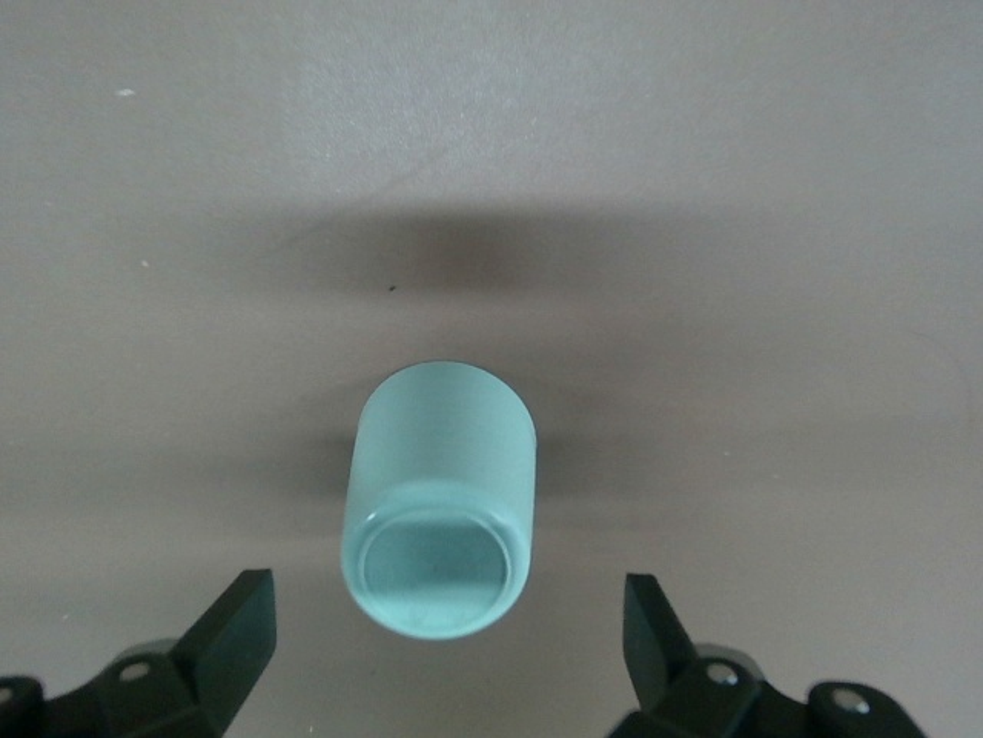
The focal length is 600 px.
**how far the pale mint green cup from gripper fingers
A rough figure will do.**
3 cm from the fingertips.

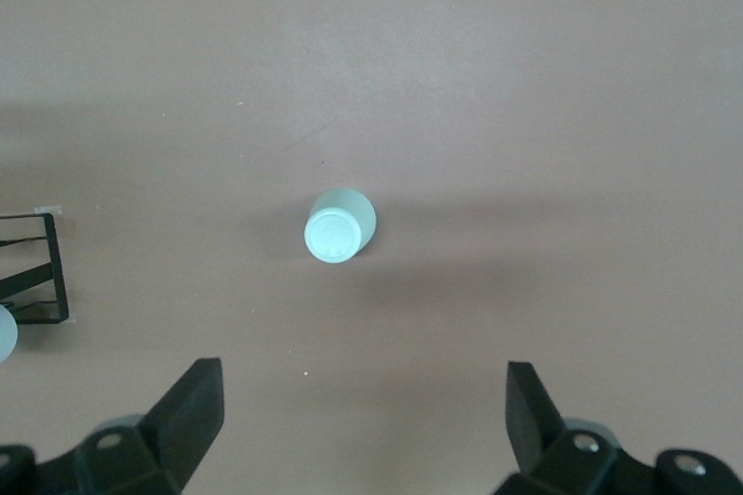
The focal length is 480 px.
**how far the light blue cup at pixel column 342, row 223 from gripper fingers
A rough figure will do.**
31 cm from the fingertips.

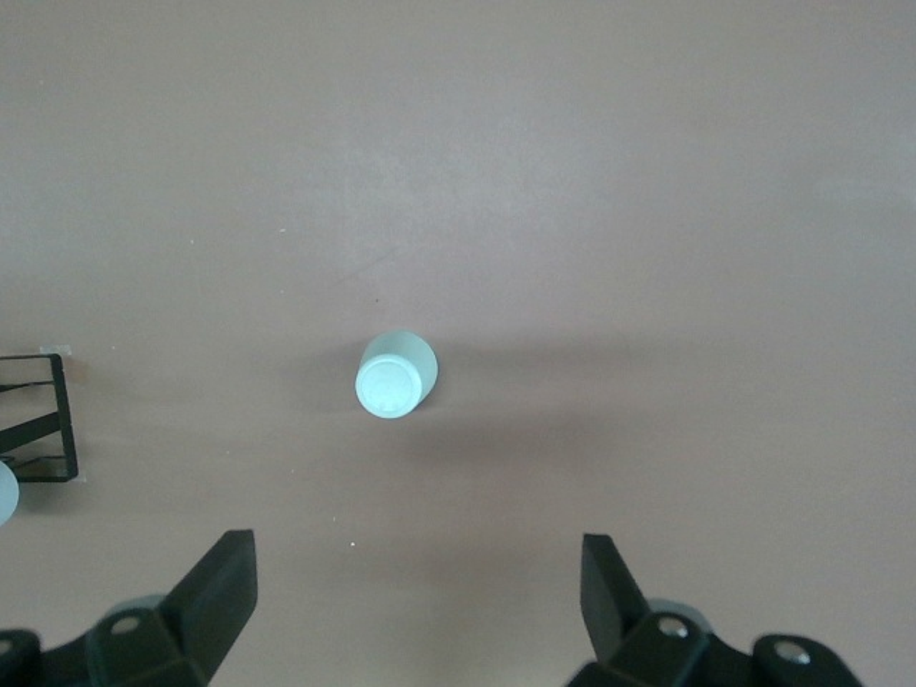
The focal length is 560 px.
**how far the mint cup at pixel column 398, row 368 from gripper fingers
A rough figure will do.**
30 cm from the fingertips.

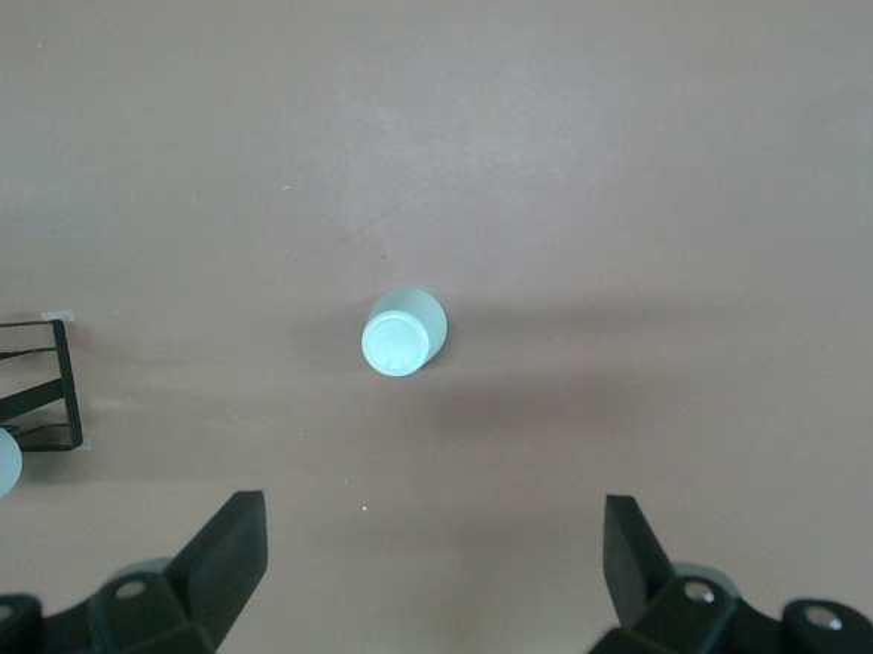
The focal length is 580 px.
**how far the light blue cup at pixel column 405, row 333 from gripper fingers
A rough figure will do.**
31 cm from the fingertips.

